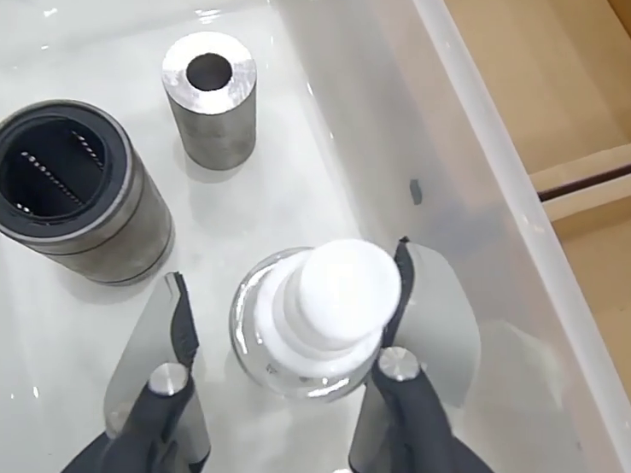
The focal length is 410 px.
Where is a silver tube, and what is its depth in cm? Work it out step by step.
Position in the image: (211, 76)
Endpoints: (209, 32), (209, 168)
Size in the image = 168 − 32 = 136 px
True size ≈ 5.9 cm
Depth = focal length × true size ÷ size in the image = 410 × 5.9 ÷ 136 = 17.8 cm
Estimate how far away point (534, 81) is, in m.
0.232
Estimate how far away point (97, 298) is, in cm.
19.1
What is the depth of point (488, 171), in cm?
11.4
